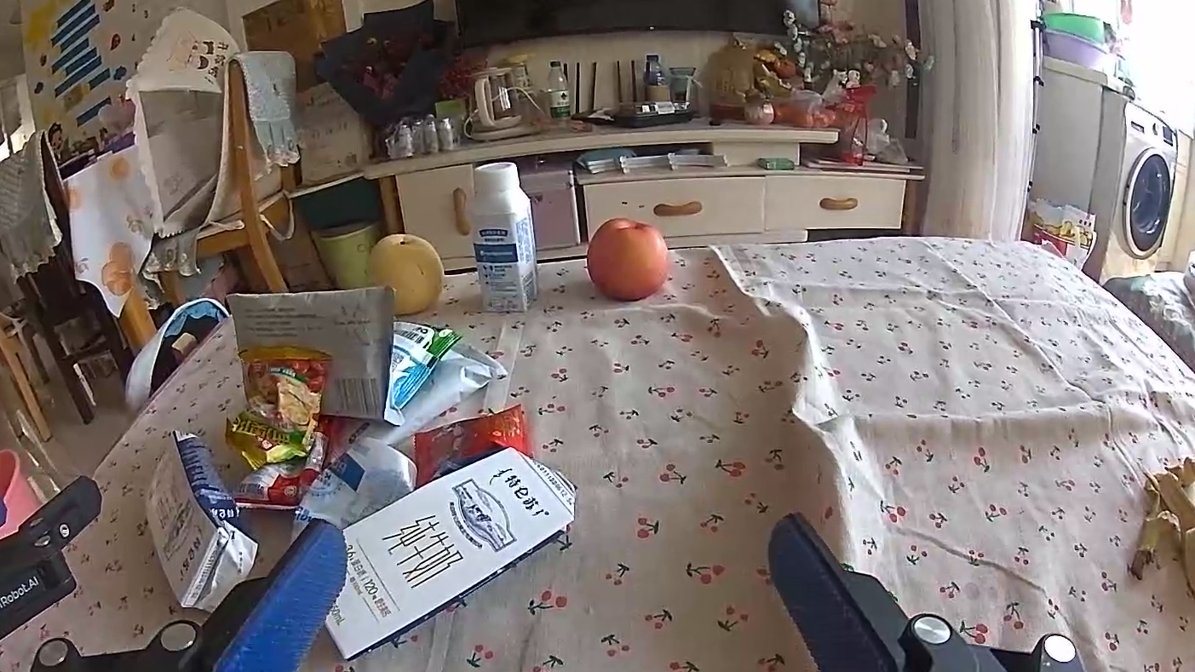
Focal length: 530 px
**Question:** Find a red wrapper. Give the pixel, then the depth in millimetres.
**Answer:** 473,439, 303mm

**Question:** How far away does the pear sit from the point where this was shot, in millimetres?
**Answer:** about 477mm

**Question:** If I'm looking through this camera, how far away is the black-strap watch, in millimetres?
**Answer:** not found

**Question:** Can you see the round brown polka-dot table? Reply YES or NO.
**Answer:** NO

